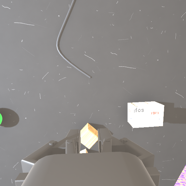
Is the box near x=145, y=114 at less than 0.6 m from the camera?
yes
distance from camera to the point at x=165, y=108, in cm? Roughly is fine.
27
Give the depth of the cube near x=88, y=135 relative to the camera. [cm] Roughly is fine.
24
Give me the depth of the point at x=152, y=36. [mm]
243
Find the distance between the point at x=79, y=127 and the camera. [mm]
267
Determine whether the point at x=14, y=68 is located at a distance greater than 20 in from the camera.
no
